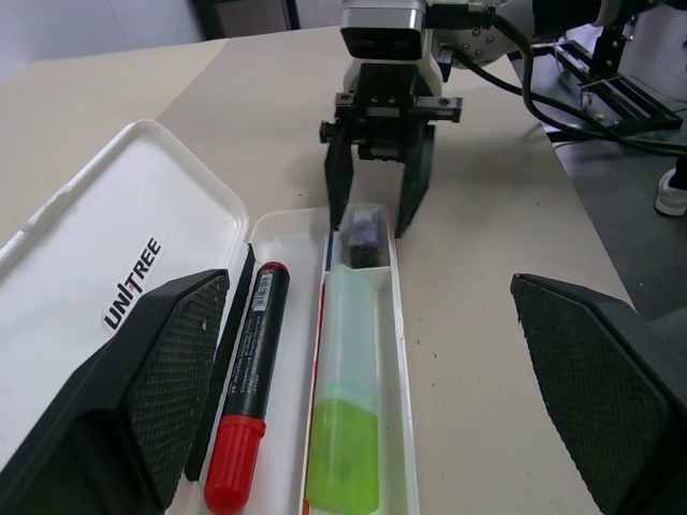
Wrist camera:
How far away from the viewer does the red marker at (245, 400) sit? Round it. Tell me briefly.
Somewhere near 18 cm.
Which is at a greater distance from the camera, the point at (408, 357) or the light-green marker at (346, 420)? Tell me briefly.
the point at (408, 357)
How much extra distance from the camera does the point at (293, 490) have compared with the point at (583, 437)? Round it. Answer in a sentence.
The point at (293, 490) sits 9 cm further back.
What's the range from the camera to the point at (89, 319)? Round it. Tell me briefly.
16 cm, roughly.
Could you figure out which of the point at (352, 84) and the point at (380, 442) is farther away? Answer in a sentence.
The point at (352, 84) is the more distant one.
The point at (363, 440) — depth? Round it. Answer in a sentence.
That's 16 cm.
